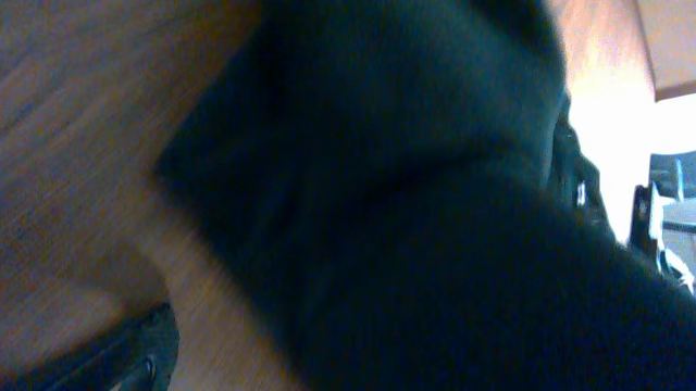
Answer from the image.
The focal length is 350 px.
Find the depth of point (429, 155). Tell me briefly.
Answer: Around 0.104 m.
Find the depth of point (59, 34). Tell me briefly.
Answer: Around 0.088 m.
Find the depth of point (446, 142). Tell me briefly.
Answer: Around 0.104 m.
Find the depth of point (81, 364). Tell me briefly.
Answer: Around 0.064 m.
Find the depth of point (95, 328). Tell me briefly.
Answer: Around 0.088 m.
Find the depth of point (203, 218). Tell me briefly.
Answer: Around 0.107 m.
